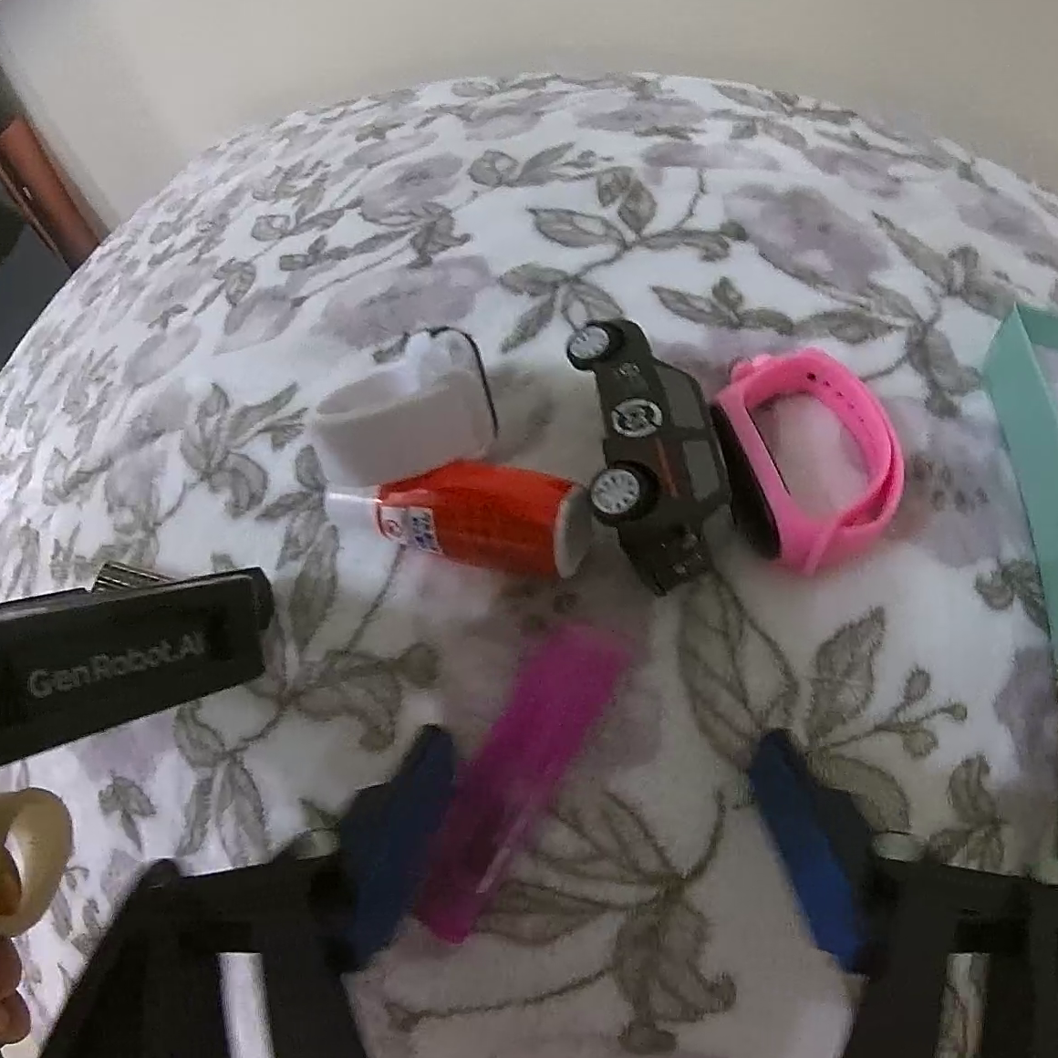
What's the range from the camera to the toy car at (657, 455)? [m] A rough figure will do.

0.11

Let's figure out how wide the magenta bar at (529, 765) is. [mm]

19

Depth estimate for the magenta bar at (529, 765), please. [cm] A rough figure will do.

12

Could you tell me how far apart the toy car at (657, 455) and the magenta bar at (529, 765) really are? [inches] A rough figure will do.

3

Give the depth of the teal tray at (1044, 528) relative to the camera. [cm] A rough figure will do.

12

